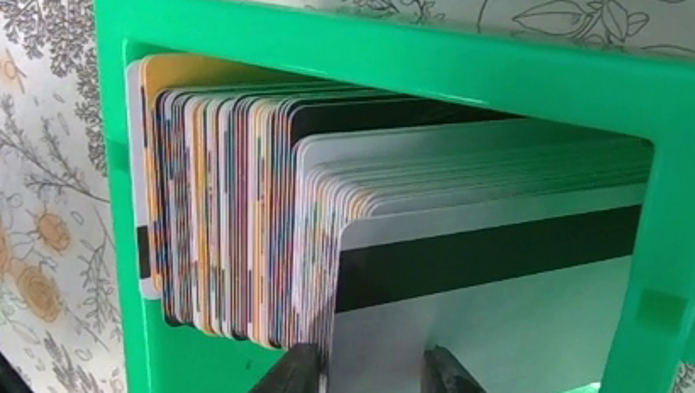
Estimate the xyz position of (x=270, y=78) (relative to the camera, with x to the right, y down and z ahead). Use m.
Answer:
(-0.016, -0.024, 0.153)

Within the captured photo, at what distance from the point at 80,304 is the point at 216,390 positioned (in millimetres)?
160

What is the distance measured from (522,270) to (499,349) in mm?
18

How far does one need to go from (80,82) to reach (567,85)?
0.712 ft

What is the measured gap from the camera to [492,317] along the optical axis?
0.141m

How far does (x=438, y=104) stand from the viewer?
0.148 metres

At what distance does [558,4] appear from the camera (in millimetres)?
178

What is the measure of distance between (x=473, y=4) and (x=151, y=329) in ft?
0.369

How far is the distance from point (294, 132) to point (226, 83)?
0.023m

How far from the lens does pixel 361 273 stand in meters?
0.127

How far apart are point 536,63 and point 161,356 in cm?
11.4

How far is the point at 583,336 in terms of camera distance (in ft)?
0.501

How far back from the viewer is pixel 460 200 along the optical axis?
12.8 cm

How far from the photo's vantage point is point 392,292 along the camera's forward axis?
13.0 centimetres

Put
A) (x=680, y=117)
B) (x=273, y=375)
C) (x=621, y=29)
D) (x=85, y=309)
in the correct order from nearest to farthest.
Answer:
(x=680, y=117) < (x=273, y=375) < (x=621, y=29) < (x=85, y=309)

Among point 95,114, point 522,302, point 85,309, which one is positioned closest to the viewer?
point 522,302

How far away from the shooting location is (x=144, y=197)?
151 mm

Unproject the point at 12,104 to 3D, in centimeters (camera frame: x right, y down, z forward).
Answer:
(-13.5, -3.7, 30.5)

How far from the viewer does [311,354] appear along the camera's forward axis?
130mm

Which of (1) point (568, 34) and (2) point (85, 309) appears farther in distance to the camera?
(2) point (85, 309)

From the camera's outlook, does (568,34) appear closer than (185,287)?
No

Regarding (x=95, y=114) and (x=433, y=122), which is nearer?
(x=433, y=122)

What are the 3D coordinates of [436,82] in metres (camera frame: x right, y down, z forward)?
(0.014, -0.018, 0.116)
